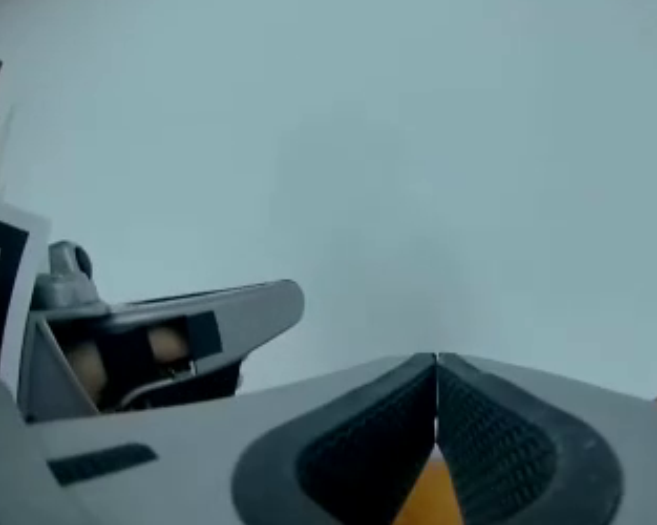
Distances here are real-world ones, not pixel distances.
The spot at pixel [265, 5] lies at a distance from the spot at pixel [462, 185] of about 26.1in.
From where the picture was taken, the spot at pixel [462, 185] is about 21.8in away.
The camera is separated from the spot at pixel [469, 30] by 21.0in.
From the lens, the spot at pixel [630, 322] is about 18.9in away.
